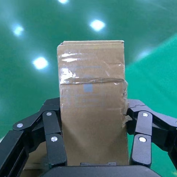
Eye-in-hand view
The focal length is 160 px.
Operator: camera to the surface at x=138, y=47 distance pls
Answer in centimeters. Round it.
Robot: 65 cm, roughly.
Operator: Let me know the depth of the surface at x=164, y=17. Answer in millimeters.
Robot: Looks like 676 mm.
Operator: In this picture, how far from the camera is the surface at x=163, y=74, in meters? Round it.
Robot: I'd estimate 0.59 m.
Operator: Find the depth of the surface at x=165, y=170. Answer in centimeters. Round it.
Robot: Its depth is about 49 cm.
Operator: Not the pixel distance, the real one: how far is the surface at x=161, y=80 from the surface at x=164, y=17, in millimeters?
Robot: About 282 mm apart.
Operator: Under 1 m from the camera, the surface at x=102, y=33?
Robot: Yes
